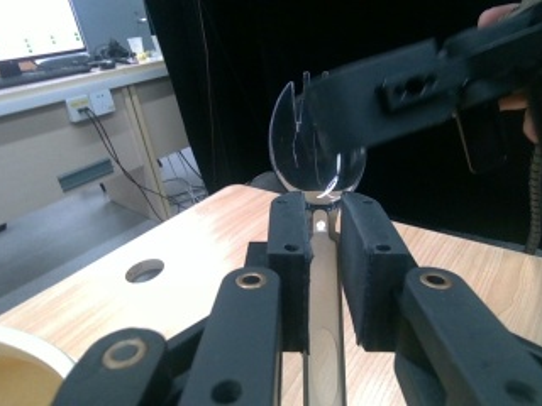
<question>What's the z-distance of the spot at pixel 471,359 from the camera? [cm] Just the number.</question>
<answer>5.0</answer>
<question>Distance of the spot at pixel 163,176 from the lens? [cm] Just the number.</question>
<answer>189.2</answer>
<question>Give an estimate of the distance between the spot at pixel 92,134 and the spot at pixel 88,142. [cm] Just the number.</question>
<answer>3.6</answer>
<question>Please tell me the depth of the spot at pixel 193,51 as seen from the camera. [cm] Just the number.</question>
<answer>134.8</answer>
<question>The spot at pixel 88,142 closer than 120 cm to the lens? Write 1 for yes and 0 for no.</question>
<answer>0</answer>
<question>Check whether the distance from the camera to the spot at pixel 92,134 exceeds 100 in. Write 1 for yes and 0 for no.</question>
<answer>0</answer>
